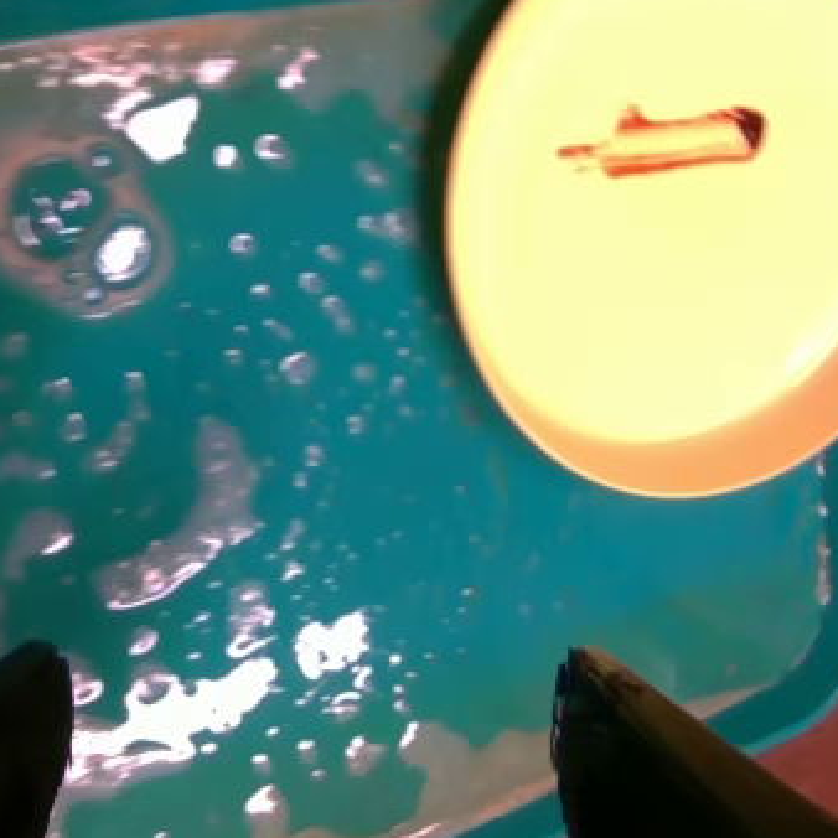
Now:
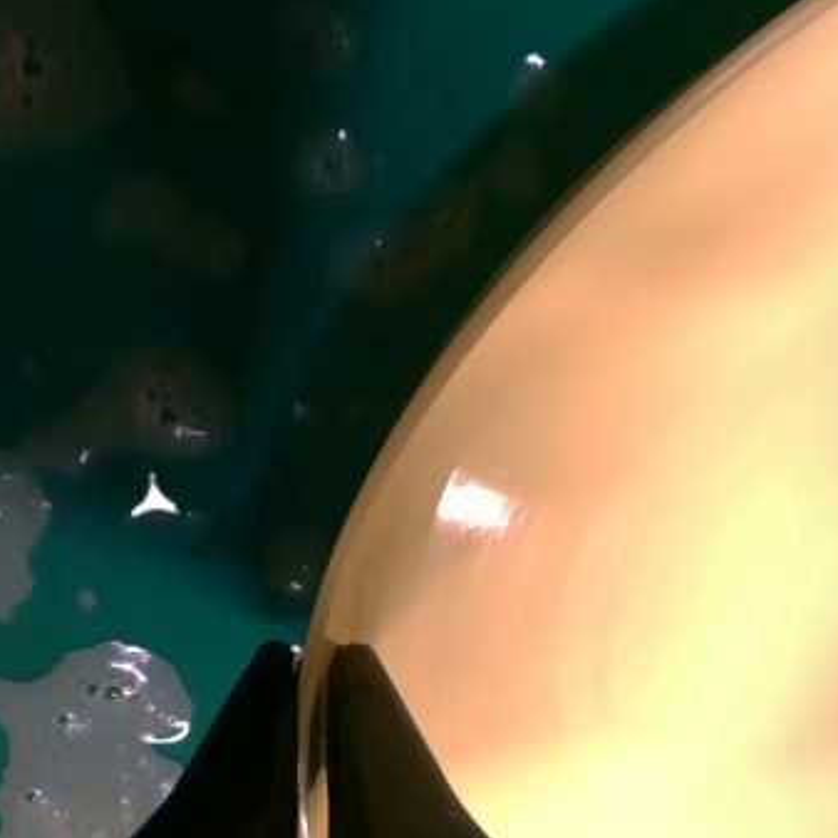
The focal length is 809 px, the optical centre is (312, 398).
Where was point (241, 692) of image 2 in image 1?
on the gripper
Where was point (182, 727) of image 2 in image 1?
[94, 687]
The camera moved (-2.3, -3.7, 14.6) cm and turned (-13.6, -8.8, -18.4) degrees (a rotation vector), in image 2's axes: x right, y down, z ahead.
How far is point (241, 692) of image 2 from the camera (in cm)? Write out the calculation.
In image 1: it moves with the camera, so can't triangulate
Depth by eye ~ 7.9 cm
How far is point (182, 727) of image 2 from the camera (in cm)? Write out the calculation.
In image 1: (94, 687)
Lens distortion: small
With the camera's turn undone = (94, 687) rotated by (13.6, 8.8, 18.4) degrees = (184, 424)
Disparity in y = 424 - 727 = -303 px
Pixels from centre = 424 - 398 = 26 px
Depth = (focal length * move down - pixels from centre * move ahead) / disparity = (809 * (-3.7) - 26 * 14.6) / (-303) = (-2993.3 - 379.6) / (-303) = -3372.9 / (-303) = 11.1 cm
